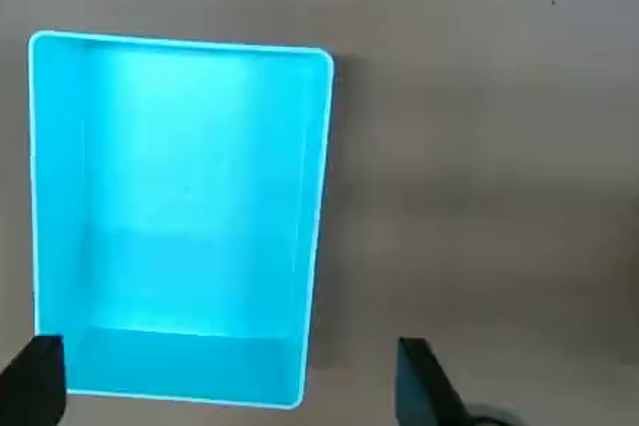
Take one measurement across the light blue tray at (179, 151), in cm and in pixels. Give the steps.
Physical size ~ 33.1 cm
Edges: (159, 397), (182, 43)
Apparent size = sqrt((182 - 159)**2 + (397 - 43)**2) = 355 px
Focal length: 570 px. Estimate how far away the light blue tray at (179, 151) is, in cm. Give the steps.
Distance = focal length * physical size / apparent size = 570 * 33.1 / 355 = 53.1 cm
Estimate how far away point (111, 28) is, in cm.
53.6
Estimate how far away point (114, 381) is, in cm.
52.3
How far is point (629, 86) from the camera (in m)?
0.538
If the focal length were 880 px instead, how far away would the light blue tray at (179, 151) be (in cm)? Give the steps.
Distance = focal length * physical size / apparent size = 880 * 33.1 / 355 = 82.1 cm
